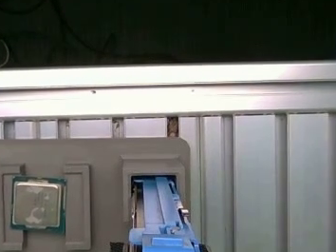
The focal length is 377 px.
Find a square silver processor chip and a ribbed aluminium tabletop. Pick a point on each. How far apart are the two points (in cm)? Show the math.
Square silver processor chip: at (38, 204), depth ≈ 25.5 cm
Ribbed aluminium tabletop: at (312, 196), depth ≈ 28.0 cm
Difference across the image ≈ 19.9 cm
Depth difference = 28.0 - 25.5 = 2.5 cm
Straight-line distance = √(difference across the image² + depth difference²) = √(19.9² + 2.5²) = 20.1 cm
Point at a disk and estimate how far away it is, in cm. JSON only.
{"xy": [160, 200], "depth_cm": 19.5}
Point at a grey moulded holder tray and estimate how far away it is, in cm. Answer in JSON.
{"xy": [95, 152], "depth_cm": 26.7}
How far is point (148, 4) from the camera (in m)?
1.105
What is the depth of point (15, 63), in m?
1.106
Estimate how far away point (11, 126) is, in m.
0.274
